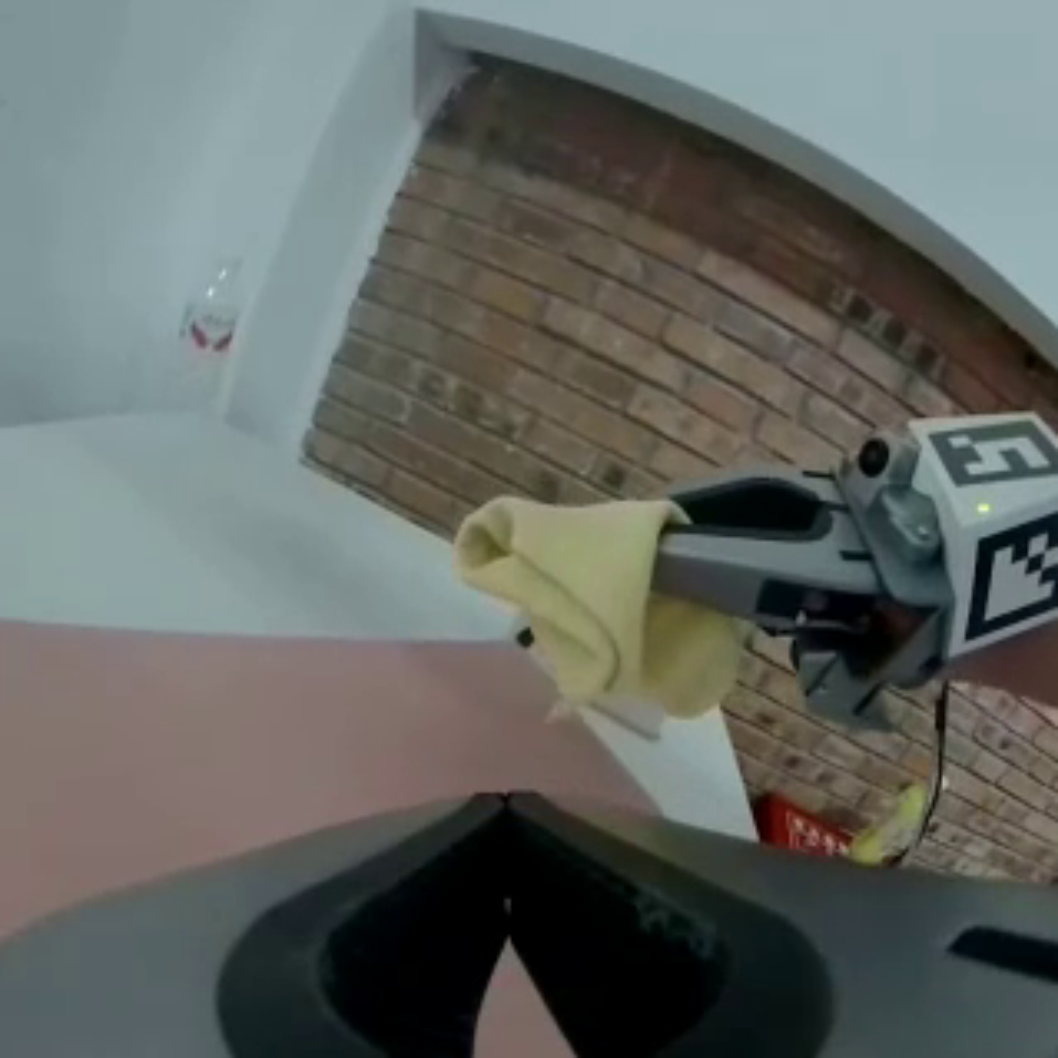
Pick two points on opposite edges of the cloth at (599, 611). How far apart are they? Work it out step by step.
Actual size ≈ 8.3 cm
Edges: (597, 693), (602, 504)
Size in the image = √((602 − 597)² + (693 − 504)²) = 189 px
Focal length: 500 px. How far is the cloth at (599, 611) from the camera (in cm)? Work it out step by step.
Distance from the camera = focal length × actual size ÷ size in the image = 500 × 8.3 ÷ 189 = 22.0 cm
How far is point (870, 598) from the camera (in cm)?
17.7
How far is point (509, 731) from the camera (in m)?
0.278
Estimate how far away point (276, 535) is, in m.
0.462
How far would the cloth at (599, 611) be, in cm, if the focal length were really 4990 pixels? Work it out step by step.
Distance from the camera = focal length × actual size ÷ size in the image = 4990 × 8.3 ÷ 189 = 219.1 cm
